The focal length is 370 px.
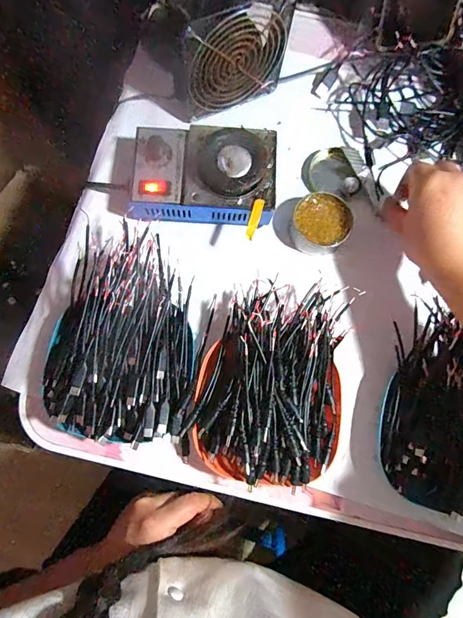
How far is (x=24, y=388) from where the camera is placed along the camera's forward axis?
36.4cm

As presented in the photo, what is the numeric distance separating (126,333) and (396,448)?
10.72 inches

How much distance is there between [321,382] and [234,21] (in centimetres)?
35.1

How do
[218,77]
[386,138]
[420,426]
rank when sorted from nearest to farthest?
[420,426]
[218,77]
[386,138]

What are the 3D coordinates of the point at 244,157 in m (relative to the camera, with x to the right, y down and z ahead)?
(0.012, -0.151, 0.376)

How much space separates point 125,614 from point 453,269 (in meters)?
0.363

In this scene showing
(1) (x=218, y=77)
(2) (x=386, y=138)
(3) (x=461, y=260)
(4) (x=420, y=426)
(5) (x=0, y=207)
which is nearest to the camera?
(3) (x=461, y=260)

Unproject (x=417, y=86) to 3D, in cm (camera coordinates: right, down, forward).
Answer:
(22.5, -26.9, 46.8)

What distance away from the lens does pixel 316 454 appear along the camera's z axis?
1.113 feet

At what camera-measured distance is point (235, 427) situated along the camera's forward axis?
0.317m

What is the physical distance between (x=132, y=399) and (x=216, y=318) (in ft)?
0.406

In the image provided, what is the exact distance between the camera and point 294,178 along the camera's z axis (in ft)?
1.449

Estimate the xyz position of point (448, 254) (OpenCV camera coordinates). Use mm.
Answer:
(181, -45, 319)

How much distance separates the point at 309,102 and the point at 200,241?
8.97 inches

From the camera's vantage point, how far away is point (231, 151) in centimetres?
37.3

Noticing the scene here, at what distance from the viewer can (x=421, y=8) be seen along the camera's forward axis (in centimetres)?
42.7

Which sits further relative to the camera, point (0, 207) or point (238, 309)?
point (0, 207)

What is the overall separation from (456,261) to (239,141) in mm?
230

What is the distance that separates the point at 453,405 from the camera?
34.3 centimetres

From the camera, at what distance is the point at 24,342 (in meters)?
0.379

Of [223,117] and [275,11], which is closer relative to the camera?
[275,11]

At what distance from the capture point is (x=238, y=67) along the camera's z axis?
405 millimetres

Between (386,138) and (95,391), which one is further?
(386,138)
